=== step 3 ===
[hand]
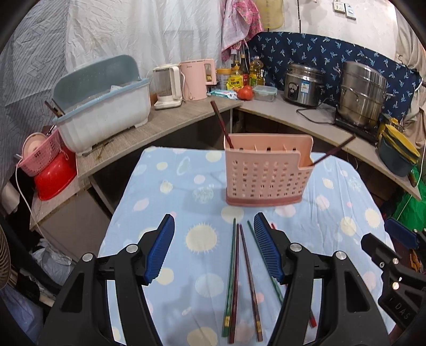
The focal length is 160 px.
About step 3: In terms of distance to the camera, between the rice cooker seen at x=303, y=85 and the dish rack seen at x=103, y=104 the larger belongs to the rice cooker.
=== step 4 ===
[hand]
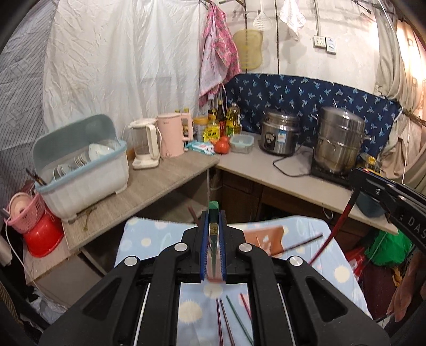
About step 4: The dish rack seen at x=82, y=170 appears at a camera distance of 40.5 centimetres.
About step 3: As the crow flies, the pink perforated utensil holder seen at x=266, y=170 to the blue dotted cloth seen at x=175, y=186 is 23.2 centimetres.
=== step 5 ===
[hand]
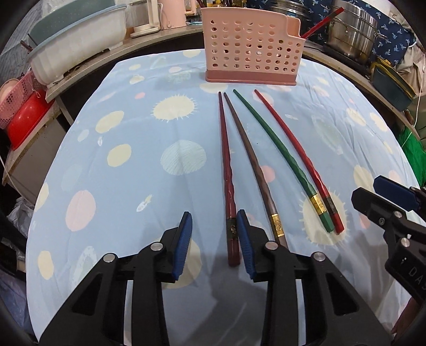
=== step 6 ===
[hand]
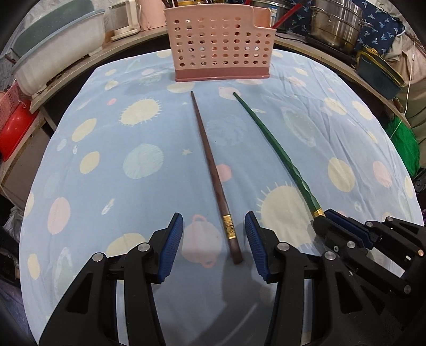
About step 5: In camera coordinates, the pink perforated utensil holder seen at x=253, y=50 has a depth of 21.3 centimetres.
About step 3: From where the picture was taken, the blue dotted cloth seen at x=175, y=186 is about 41.1 centimetres away.
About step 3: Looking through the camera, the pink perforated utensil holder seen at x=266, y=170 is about 29.1 centimetres away.
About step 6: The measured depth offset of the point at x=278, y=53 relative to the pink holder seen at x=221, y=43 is 13.3 centimetres.
